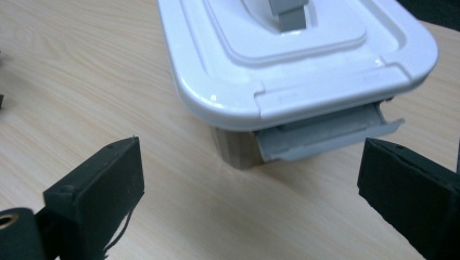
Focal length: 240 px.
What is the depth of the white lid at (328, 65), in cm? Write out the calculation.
Real size ≈ 15.6 cm
Edges: (171, 65), (433, 65)
Size in the image = 433 − 171 = 262 px
Depth = focal length × real size / size in the image = 240 × 15.6 / 262 = 14.3 cm
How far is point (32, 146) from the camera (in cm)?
26.4
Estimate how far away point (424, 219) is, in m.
0.065
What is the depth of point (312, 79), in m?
0.137
